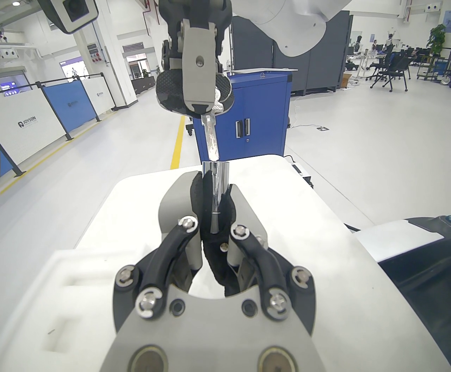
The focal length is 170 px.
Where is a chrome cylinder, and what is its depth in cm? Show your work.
Pixel: (218, 168)
Edges: (215, 161), (215, 233)
Size in pixels = 233 − 161 = 72 px
True size ≈ 4.9 cm
Depth = focal length × true size ÷ size in pixels = 170 × 4.9 ÷ 72 = 11.6 cm
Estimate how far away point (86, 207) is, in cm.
153.0
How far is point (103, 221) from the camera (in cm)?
44.5
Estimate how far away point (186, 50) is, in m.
0.103
